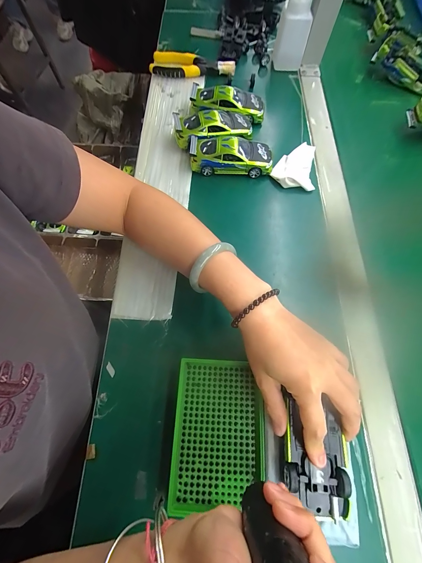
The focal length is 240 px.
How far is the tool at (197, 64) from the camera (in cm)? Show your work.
Opposite edges: (150, 63), (235, 71)
Physical span across the line of sight ≈ 17.3 cm
Apparent span = √((235 - 150)² + (71 - 63)²) = 85 px
Distance from the camera = focal length × physical span / apparent span = 240 × 17.3 / 85 = 48.8 cm
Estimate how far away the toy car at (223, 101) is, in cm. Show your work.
Opposite edges: (191, 89), (264, 111)
Physical span across the line of sight ≈ 13.7 cm
Apparent span = √((264 - 191)² + (111 - 89)²) = 76 px
Distance from the camera = focal length × physical span / apparent span = 240 × 13.7 / 76 = 43.3 cm
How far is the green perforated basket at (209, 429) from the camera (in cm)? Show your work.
Opposite edges: (222, 359), (207, 510)
Physical span across the line of sight ≈ 16.2 cm
Apparent span = √((222 - 207)² + (510 - 359)²) = 152 px
Distance from the camera = focal length × physical span / apparent span = 240 × 16.2 / 152 = 25.6 cm
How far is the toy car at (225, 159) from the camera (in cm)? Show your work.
Opposite edges: (189, 154), (272, 158)
Physical span across the line of sight ≈ 13.3 cm
Apparent span = √((272 - 189)² + (158 - 154)²) = 83 px
Distance from the camera = focal length × physical span / apparent span = 240 × 13.3 / 83 = 38.5 cm
